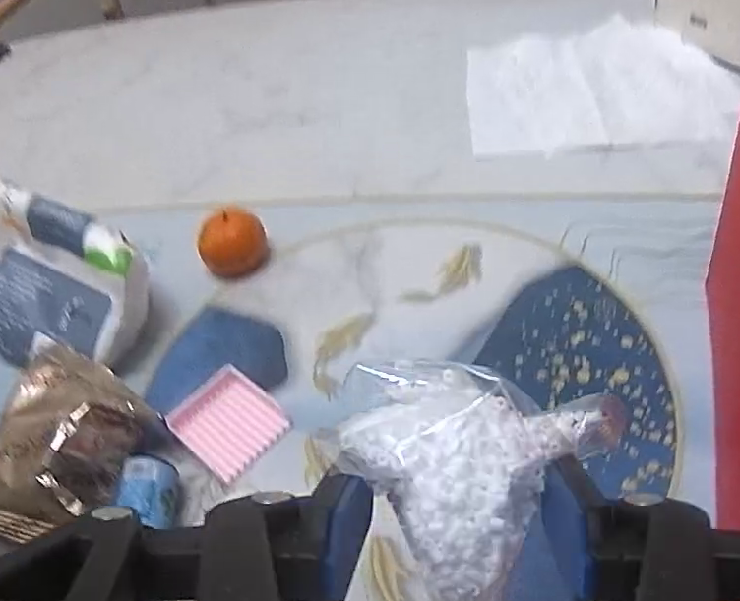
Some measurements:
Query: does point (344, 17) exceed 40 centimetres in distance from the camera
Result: yep
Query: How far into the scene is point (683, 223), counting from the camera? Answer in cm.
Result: 36.9 centimetres
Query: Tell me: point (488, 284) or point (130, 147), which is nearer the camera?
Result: point (488, 284)
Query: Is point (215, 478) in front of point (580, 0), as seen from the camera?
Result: yep
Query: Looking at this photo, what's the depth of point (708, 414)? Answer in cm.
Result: 28.8 centimetres
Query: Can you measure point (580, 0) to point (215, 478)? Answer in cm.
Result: 48.8 centimetres
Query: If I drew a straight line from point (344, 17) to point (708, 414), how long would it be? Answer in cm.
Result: 47.0 centimetres
